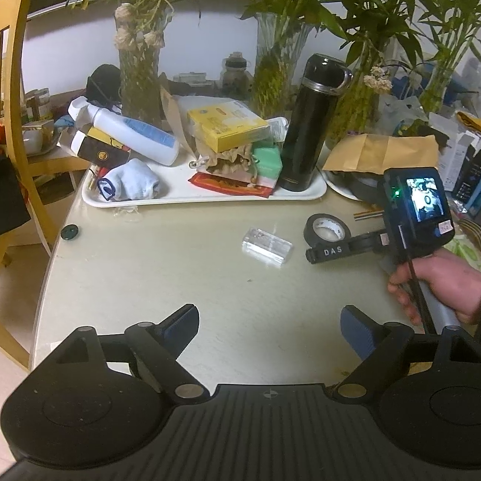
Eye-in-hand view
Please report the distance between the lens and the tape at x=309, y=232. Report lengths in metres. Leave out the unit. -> 0.396
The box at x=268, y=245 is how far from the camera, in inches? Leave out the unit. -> 14.9
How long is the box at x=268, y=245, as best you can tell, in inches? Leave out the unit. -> 2.6
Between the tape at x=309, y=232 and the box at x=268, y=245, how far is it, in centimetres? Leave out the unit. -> 6.5
